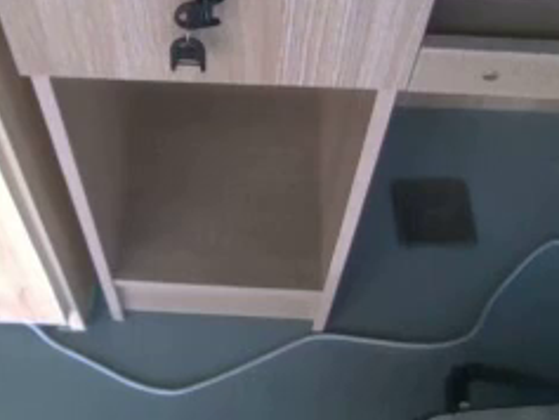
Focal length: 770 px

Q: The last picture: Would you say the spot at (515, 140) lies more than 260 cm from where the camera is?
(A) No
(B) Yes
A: (A) No
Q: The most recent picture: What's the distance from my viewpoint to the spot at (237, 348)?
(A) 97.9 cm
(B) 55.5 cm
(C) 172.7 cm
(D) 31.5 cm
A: (A) 97.9 cm
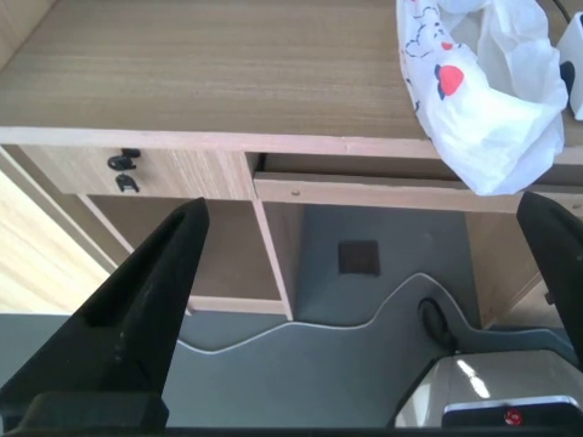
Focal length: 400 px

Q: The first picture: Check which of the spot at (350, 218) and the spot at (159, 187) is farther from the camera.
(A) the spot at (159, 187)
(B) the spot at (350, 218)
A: (A) the spot at (159, 187)
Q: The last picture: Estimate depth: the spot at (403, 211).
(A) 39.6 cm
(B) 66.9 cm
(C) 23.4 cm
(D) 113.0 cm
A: (D) 113.0 cm
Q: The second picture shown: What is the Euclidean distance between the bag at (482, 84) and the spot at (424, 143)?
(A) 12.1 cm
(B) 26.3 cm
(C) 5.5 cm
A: (A) 12.1 cm
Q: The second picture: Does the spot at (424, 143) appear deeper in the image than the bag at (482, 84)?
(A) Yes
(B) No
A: (A) Yes
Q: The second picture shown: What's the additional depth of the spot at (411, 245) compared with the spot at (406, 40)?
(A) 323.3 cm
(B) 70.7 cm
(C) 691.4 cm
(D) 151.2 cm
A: (B) 70.7 cm
